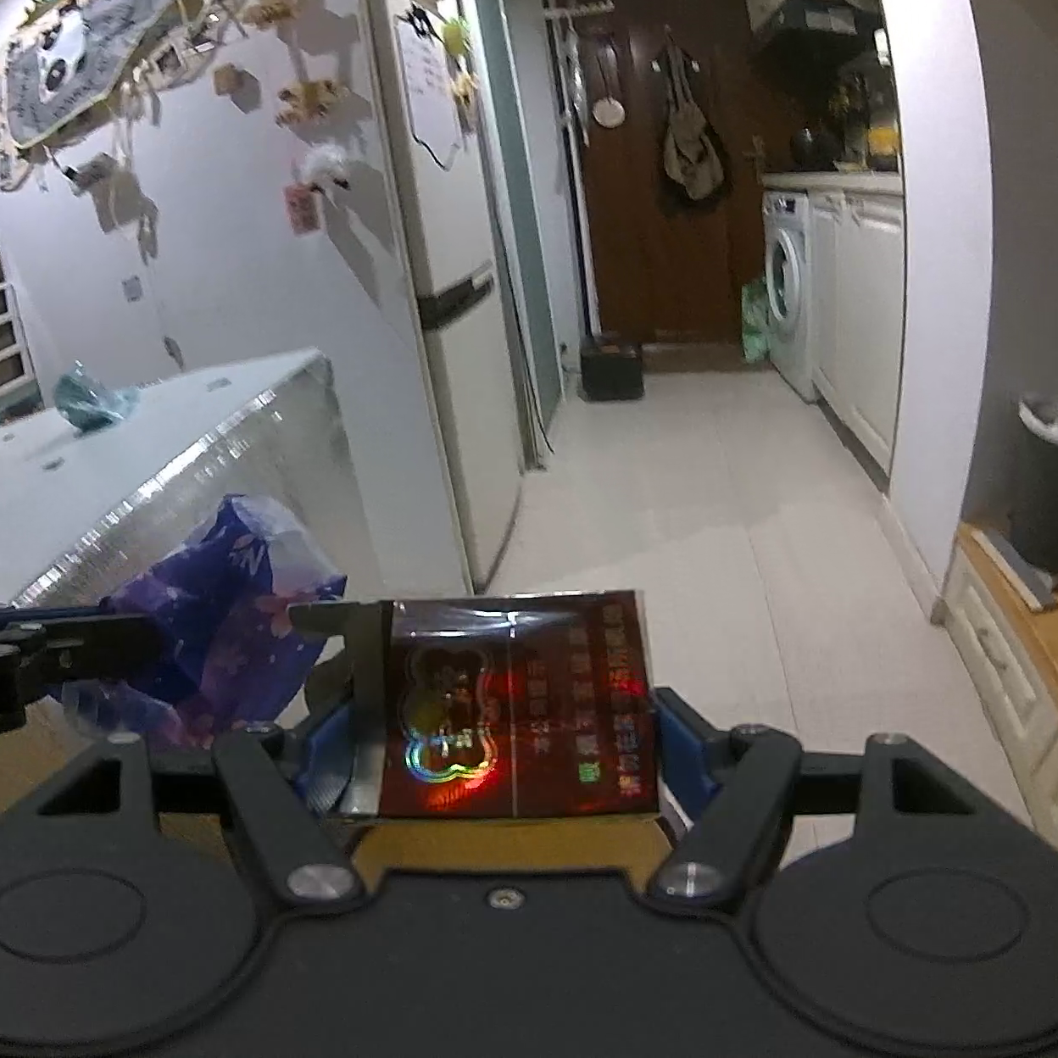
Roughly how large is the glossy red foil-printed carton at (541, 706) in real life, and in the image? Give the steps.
Actual span: about 5.2 cm
Edges: (384, 712), (650, 702)
Span in pixels = sqrt((650 - 384)^2 + (712 - 702)^2) = 266 px
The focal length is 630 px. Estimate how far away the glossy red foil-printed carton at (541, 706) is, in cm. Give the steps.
Depth = focal length * actual span / span in pixels = 630 * 5.2 / 266 = 12.3 cm
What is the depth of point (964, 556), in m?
1.040
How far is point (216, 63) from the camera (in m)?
0.878
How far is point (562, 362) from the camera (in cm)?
274.2
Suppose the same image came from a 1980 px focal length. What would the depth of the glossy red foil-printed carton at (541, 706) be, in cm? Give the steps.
Depth = focal length * actual span / span in pixels = 1980 * 5.2 / 266 = 38.7 cm
